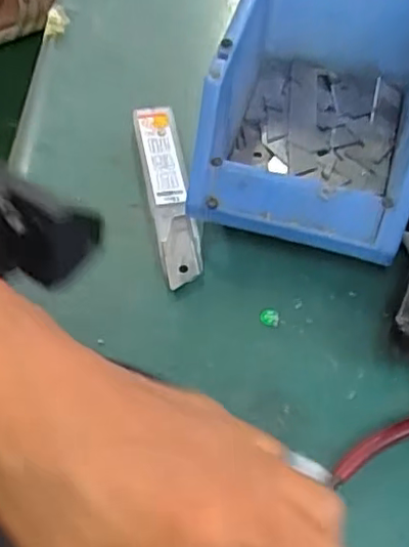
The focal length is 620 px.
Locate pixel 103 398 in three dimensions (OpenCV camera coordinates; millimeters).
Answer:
(-29, 36, 176)

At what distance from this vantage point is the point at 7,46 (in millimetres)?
1543

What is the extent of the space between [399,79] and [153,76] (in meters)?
0.16

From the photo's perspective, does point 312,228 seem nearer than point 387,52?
Yes

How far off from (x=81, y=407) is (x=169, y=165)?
9.63 inches

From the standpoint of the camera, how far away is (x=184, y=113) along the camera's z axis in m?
0.43

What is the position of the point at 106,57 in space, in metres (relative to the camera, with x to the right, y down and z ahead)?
(-0.066, -0.140, 0.459)

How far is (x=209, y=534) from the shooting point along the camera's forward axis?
0.16 metres

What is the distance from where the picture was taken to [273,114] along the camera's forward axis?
430mm

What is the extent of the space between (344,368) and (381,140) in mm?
164

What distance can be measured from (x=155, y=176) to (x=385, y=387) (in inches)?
7.20

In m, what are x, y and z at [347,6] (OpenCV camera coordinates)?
(0.089, -0.160, 0.426)

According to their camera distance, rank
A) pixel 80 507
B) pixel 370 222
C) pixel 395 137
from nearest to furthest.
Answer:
1. pixel 80 507
2. pixel 370 222
3. pixel 395 137

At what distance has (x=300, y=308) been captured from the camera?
0.35m

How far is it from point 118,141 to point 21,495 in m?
0.29

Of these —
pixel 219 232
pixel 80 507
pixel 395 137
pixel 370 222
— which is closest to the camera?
pixel 80 507

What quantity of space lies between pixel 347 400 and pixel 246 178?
129 millimetres

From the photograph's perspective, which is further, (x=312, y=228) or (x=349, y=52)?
(x=349, y=52)

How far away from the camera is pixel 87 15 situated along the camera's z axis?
1.573 ft

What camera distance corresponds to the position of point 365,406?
12.47 inches

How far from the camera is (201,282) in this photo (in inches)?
14.10

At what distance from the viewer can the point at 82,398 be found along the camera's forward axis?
0.565 feet

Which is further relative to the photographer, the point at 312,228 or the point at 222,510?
the point at 312,228
